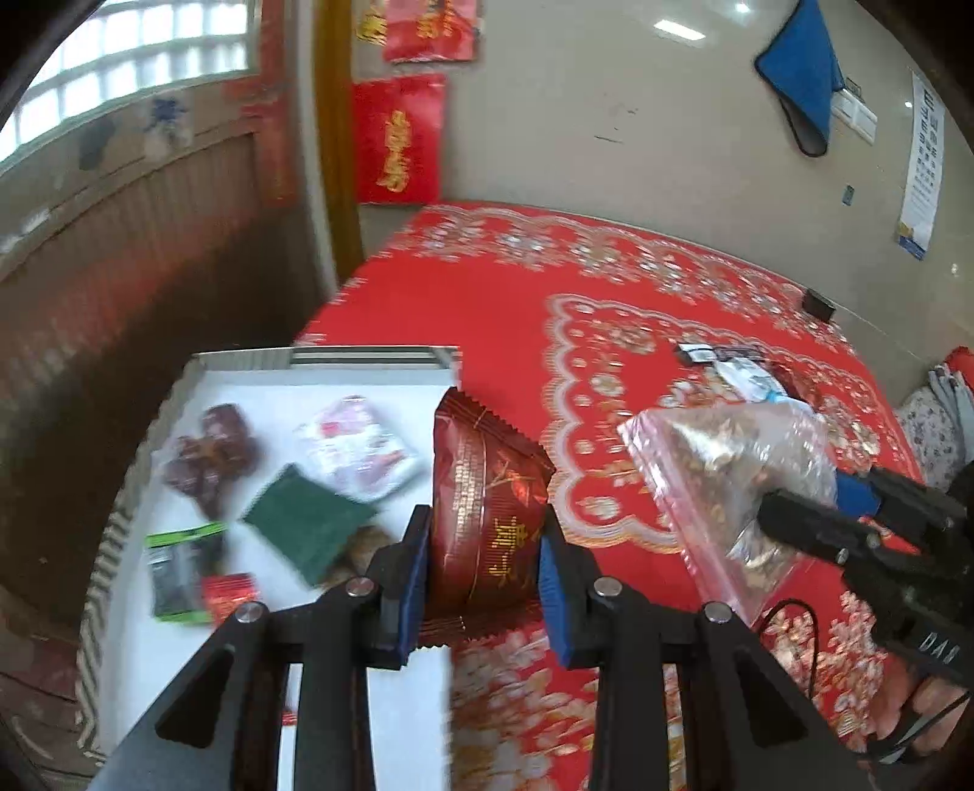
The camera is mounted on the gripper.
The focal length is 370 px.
In a left-to-right mirrored copy of this picture, which half holds the green packet at pixel (184, 556): left or right?
right

To tow the green packet at pixel (184, 556) further from the centre of the photo, which side of it should the rope be tied to, right or left?
left

